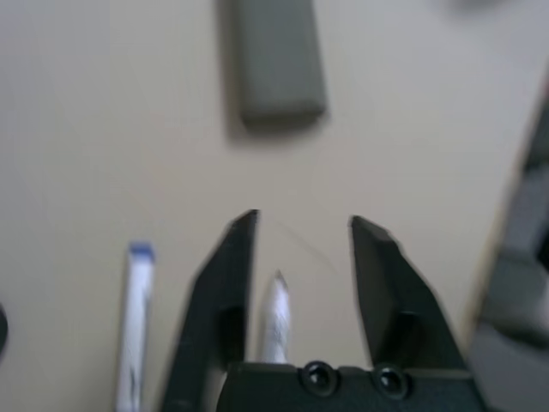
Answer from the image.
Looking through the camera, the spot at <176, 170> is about 24cm away.
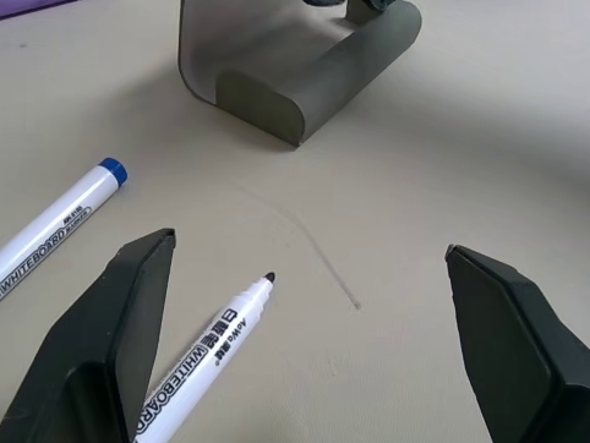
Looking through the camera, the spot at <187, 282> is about 19cm away.
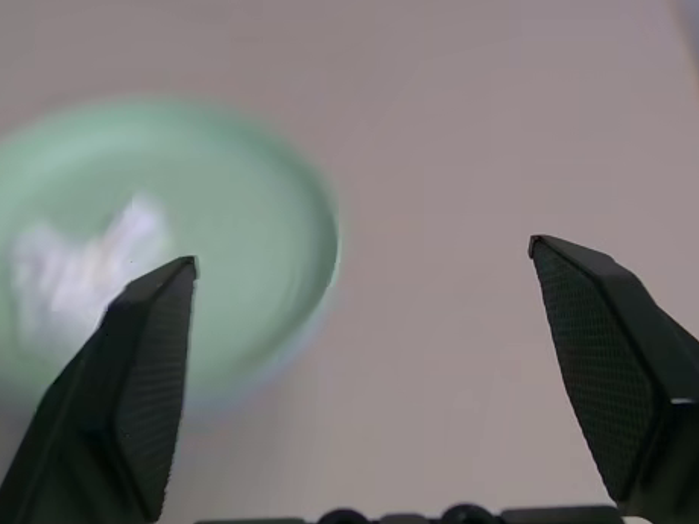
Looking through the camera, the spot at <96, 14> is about 41cm away.
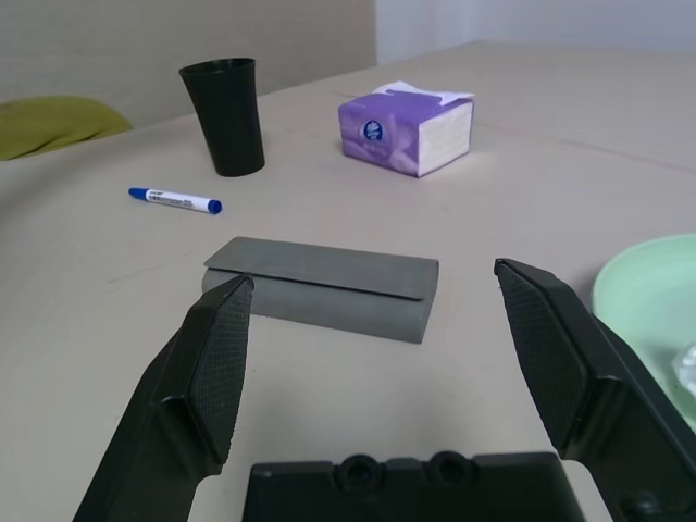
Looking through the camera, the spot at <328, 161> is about 52cm away.
